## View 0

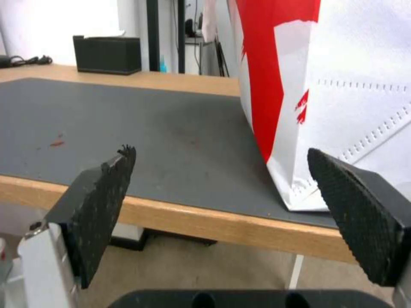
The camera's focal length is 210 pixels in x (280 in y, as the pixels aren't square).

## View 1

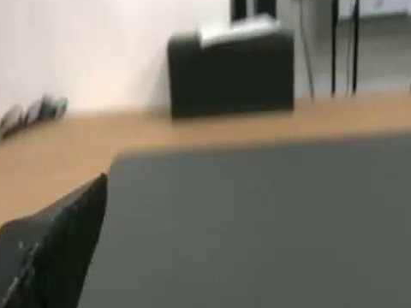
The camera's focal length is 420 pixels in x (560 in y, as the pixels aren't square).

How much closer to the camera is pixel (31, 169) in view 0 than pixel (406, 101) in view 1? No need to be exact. 43 cm
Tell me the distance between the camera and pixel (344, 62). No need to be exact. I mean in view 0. 19 cm
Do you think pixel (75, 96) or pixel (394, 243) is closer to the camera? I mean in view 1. pixel (394, 243)
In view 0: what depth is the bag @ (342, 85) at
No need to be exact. 19 cm
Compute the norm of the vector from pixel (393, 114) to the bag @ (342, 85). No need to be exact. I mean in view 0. 6 cm
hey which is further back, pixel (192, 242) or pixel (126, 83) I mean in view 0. pixel (192, 242)
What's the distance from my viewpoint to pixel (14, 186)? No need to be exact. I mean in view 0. 26 cm
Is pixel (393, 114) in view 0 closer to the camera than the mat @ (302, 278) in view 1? yes
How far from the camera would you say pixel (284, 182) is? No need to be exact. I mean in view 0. 24 cm
